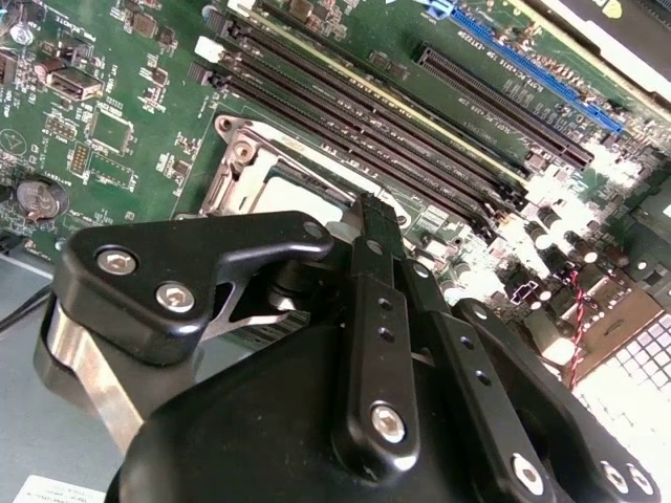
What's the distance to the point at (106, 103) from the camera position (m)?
0.182 m.
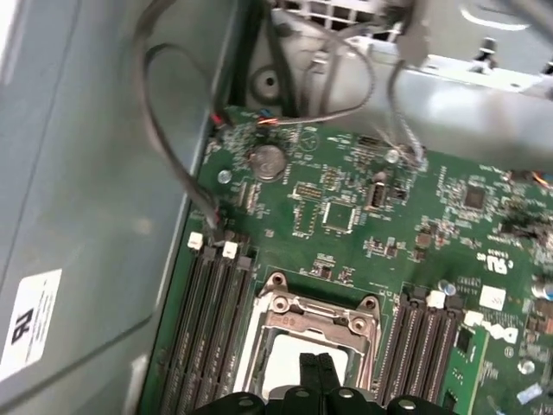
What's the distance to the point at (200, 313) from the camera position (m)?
0.203 m.
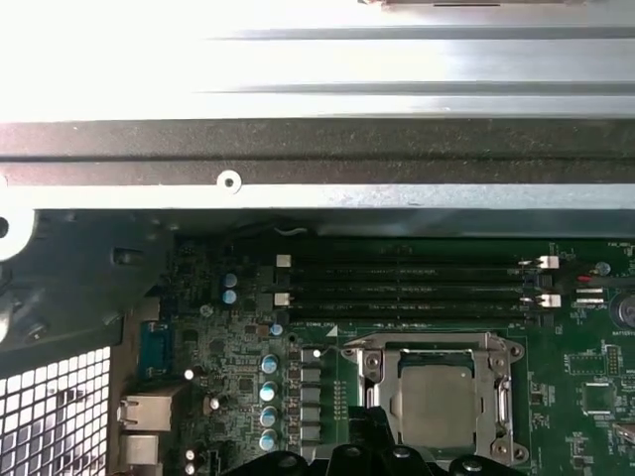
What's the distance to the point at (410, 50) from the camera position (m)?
0.260 m.
